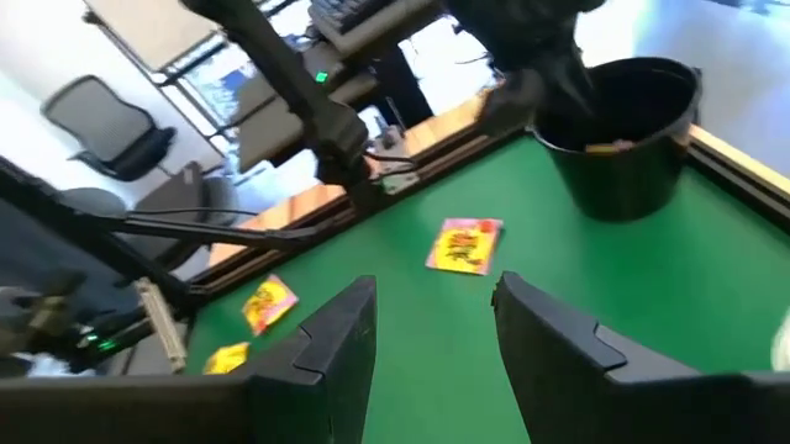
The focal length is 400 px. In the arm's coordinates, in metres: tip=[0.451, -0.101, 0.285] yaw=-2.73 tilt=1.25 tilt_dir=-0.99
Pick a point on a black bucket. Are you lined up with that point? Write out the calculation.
Black bucket: pixel (621, 183)
Where the gripper would land if it went straight down: below the image
Offset right in the image ≈ 0.115 m
Offset up in the image ≈ 0.234 m
Image right, in the arm's axes = (cos(yaw), sin(yaw)) = (cos(-2.73), sin(-2.73)) = (-0.916, -0.400)
Image up, in the arm's axes = (-sin(yaw), cos(yaw)) = (0.400, -0.916)
Move = offset right × image right + offset up × image up = 0.115 × (-0.916, -0.400) + 0.234 × (0.400, -0.916) = (-0.012, -0.260) m
Goal = tip + move = (0.451, -0.101) + (-0.012, -0.260) = (0.439, -0.361) m
Length of the move = √((-0.012)² + (-0.260)²) = 0.260 m
Lined up (within 0.02 m)? 0.260 ≥ 0.02, so no
